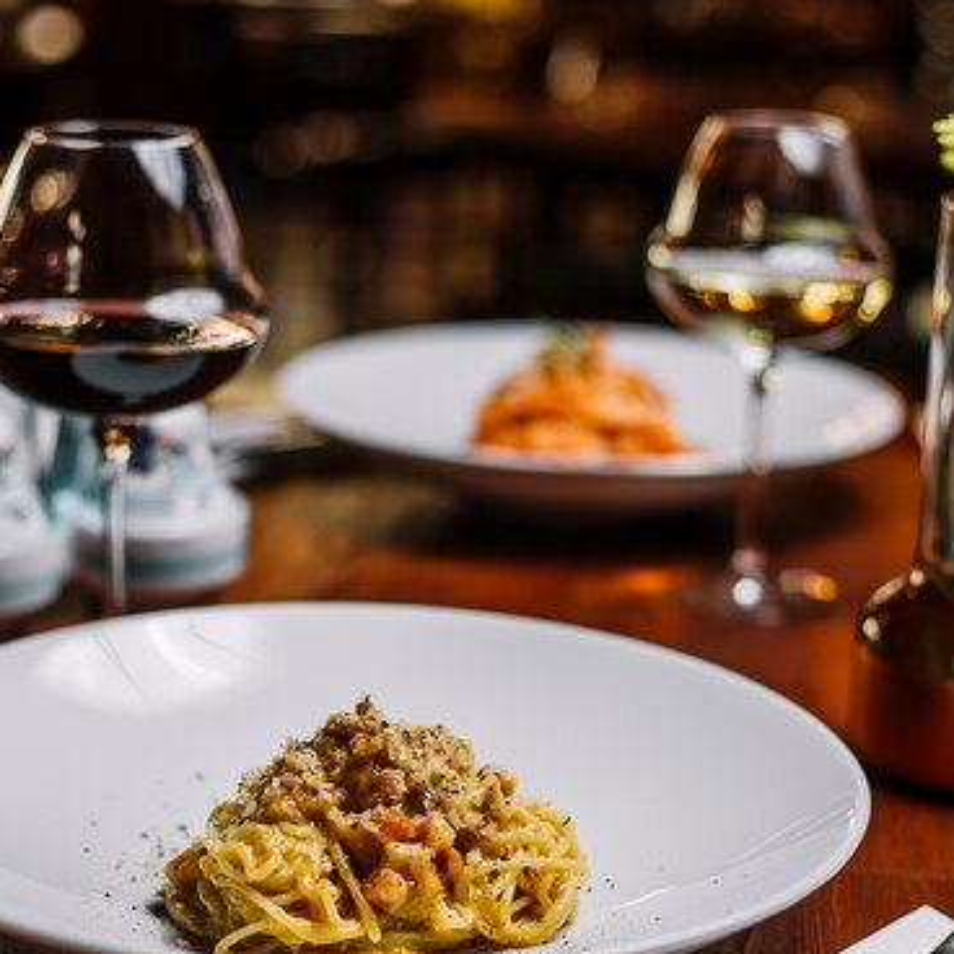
**Question:** Can you tell me whether point (263, 885) or the glass of red wine @ (115, 289) is closer to the camera?
(A) the glass of red wine @ (115, 289)
(B) point (263, 885)
**Answer:** (B) point (263, 885)

**Question:** Estimate how far from the lens the glass of white wine @ (766, 296) is.
(A) 6178 millimeters
(B) 2813 millimeters
(C) 1281 millimeters
**Answer:** (C) 1281 millimeters

**Question:** Which is at a greater distance from the camera, the white plate @ (693, 374) or the salt shaker @ (156, 509)?
(A) the white plate
(B) the salt shaker
**Answer:** (A) the white plate

